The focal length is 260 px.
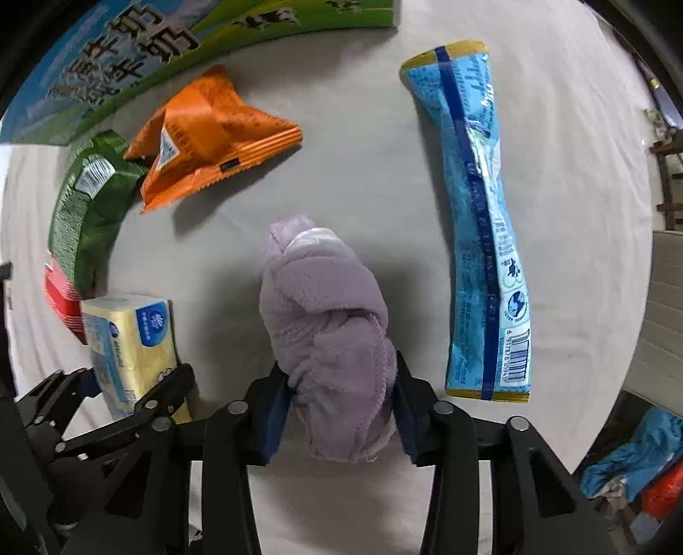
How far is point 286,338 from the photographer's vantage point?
0.09 metres

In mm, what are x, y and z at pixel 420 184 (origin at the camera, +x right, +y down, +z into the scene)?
(37, -47, 112)

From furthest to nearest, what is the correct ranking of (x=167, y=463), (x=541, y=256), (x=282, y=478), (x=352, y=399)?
(x=282, y=478) → (x=541, y=256) → (x=352, y=399) → (x=167, y=463)

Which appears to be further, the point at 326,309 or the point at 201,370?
the point at 201,370

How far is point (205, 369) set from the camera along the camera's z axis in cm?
13.7

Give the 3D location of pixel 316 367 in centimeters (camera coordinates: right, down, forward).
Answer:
(-0.8, 2.8, 8.6)

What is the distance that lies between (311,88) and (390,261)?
10.2 centimetres

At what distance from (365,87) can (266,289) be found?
11.3 cm

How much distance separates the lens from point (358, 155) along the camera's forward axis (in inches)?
4.48

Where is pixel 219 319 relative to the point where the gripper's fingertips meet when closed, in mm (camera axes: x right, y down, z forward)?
(-67, -18, 3)

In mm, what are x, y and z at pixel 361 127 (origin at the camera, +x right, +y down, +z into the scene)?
(10, -77, 112)

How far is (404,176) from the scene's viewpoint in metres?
0.11

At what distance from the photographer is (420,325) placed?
0.12 m

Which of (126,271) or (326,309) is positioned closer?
(326,309)

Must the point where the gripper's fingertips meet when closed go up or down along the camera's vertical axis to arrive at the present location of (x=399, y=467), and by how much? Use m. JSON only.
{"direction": "down", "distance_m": 0.068}

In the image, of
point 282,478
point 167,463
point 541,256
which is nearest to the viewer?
point 167,463

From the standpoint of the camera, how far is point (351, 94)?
0.11m

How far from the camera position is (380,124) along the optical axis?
110 mm

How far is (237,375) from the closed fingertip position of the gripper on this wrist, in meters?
0.06

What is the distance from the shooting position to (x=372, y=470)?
4.87 inches

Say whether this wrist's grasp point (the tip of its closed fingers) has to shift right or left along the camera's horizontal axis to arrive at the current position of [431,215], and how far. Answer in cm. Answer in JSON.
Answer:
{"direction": "right", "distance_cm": 4.1}

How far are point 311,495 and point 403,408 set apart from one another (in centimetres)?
11.7

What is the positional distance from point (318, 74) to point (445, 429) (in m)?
0.17

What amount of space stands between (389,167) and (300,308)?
7.6cm

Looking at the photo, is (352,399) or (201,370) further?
(201,370)

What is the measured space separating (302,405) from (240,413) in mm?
27

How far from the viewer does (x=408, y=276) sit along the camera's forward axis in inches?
4.65
